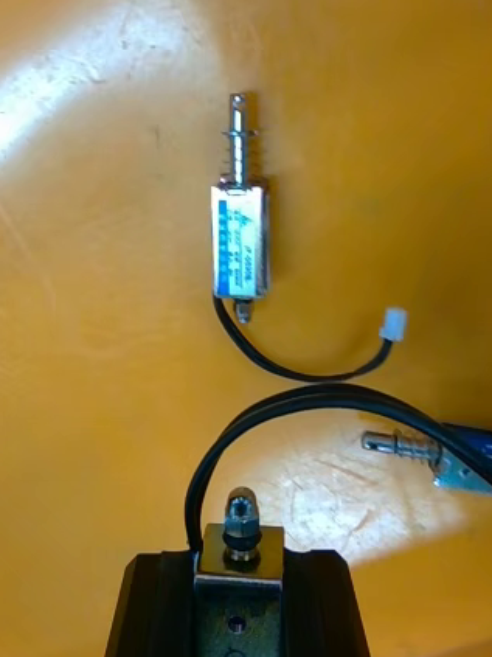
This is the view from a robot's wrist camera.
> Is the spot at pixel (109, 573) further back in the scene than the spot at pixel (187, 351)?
Yes.
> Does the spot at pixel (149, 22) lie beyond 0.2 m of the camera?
No.
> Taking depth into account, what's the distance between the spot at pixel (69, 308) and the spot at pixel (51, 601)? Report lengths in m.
0.125
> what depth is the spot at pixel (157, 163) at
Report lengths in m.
0.168
